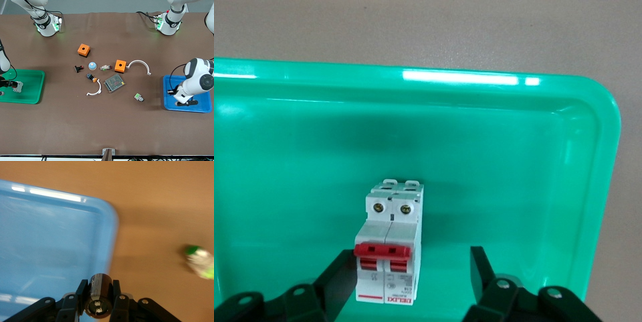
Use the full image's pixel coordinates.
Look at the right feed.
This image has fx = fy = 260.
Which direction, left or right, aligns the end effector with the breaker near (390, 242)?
left
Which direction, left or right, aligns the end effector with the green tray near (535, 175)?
right
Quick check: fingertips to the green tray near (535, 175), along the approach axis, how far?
around 49 mm
